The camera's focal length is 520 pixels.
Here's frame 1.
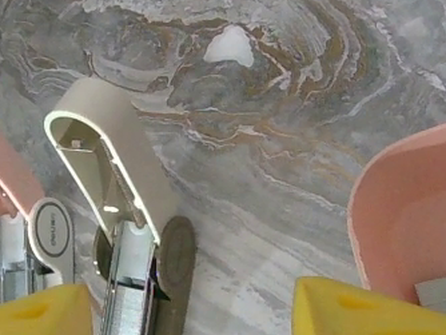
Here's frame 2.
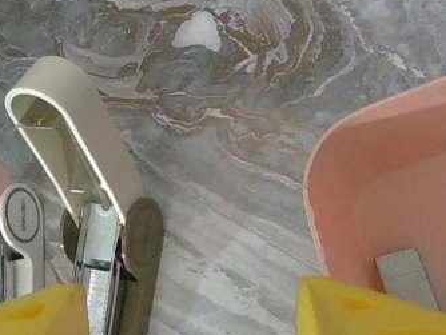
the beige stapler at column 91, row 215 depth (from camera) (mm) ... 179
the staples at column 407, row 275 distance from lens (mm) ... 156
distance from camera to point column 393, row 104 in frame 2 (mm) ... 132
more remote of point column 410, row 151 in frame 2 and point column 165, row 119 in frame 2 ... point column 165, row 119 in frame 2
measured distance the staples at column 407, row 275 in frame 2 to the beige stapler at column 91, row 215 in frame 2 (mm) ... 101
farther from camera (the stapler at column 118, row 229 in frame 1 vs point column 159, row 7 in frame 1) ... point column 159, row 7 in frame 1
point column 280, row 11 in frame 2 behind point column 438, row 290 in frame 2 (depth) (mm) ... 41
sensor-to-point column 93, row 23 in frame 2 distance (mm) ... 228
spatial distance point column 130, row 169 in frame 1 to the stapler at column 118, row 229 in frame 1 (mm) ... 38
